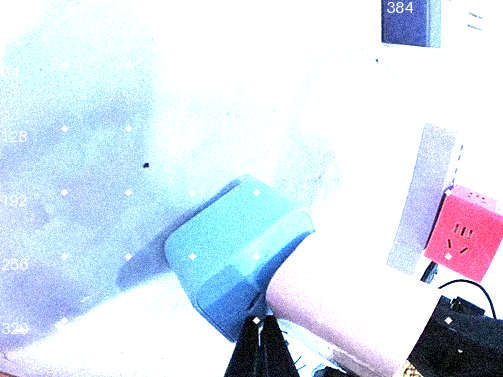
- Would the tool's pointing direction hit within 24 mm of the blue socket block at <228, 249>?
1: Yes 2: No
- 2
